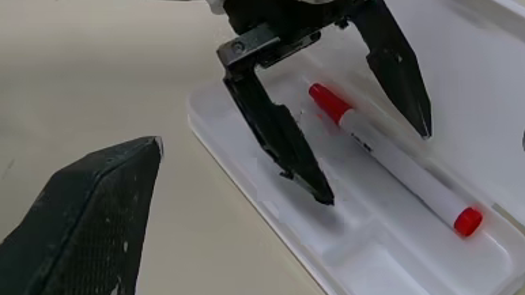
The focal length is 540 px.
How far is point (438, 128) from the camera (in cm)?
28.8
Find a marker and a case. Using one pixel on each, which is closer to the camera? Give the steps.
Marker: at (419, 181), depth ≈ 28.7 cm
Case: at (416, 286), depth ≈ 24.9 cm
Comparison: 24.9 < 28.7
Closer: case
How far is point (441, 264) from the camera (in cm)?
25.6
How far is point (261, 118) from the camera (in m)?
0.255
